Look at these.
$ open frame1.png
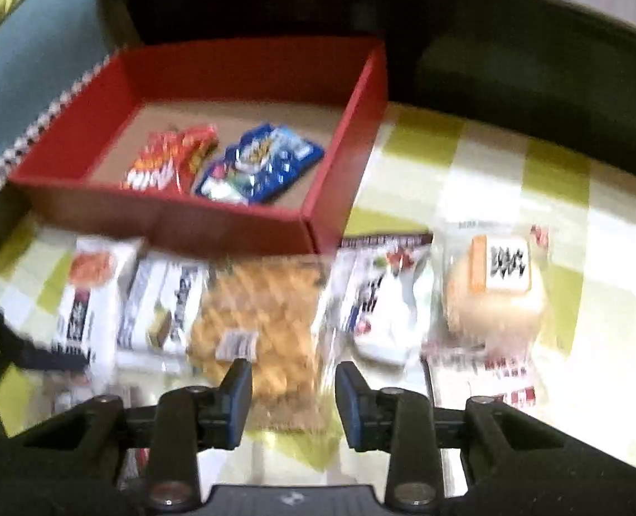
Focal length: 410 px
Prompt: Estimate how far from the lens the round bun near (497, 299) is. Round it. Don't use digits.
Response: Nineteen centimetres

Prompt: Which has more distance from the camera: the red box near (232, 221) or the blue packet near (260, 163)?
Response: The blue packet

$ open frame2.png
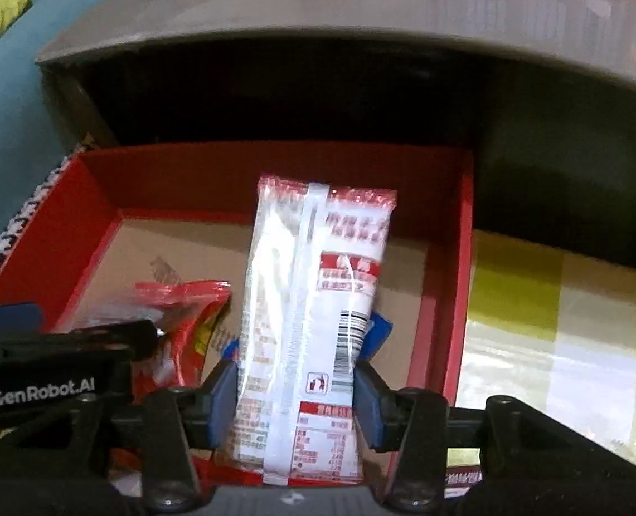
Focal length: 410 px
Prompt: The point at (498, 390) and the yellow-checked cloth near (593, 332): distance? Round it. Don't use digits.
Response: Seven centimetres

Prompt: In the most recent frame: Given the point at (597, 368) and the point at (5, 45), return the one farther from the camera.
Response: The point at (5, 45)

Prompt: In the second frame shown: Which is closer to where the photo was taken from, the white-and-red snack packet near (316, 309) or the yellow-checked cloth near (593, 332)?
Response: The white-and-red snack packet

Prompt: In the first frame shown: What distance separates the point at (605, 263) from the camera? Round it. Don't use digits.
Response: Twenty-three centimetres

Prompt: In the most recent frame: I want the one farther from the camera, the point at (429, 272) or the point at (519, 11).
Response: The point at (429, 272)

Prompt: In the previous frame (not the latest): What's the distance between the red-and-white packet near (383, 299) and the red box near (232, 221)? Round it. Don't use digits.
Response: Ten centimetres

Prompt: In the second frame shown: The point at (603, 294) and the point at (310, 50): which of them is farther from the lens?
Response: The point at (603, 294)

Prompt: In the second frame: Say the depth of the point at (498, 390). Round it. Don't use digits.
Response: Twenty centimetres

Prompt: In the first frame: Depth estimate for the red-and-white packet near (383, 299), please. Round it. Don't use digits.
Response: Twenty-three centimetres

